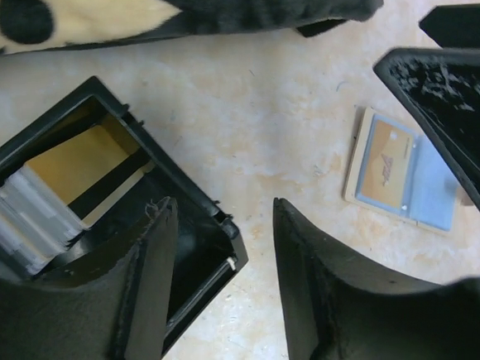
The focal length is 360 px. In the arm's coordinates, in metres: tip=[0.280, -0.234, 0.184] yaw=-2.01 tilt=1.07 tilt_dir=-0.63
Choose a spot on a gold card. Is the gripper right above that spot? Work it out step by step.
Gold card: pixel (387, 160)
Where the gripper would land: (158, 215)
Offset right in the picture: about 0.245 m
Offset up in the picture: about 0.062 m
Picture right, in the arm's axes = (cos(yaw), sin(yaw)) = (cos(-2.01), sin(-2.01)) = (-0.425, -0.905)
Picture up, in the arm's axes = (-sin(yaw), cos(yaw)) = (0.905, -0.425)
Move = offset right * picture right + offset up * picture up = 0.245 * (-0.425, -0.905) + 0.062 * (0.905, -0.425) = (-0.048, -0.248) m
Target = tip + move = (0.280, -0.234) + (-0.048, -0.248) = (0.232, -0.482) m
Length of the move = sqrt((-0.048)^2 + (-0.248)^2) = 0.253 m
Lined up (within 0.02 m)? 0.253 >= 0.02, so no
